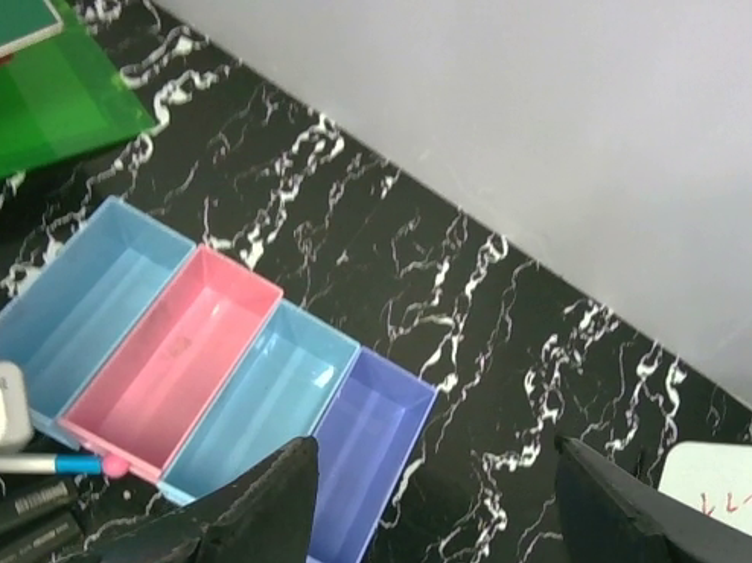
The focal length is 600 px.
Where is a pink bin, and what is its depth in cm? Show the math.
Location: (160, 381)
Opposite edges: (105, 455), (237, 263)
Apparent span = √((237 - 105)² + (455 - 263)²) = 233 px
Physical span ≈ 17.1 cm
Depth = focal length · physical span / apparent span = 600 · 17.1 / 233 = 44.0 cm
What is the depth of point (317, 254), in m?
0.575
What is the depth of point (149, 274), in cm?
50.9
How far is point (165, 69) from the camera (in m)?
0.577
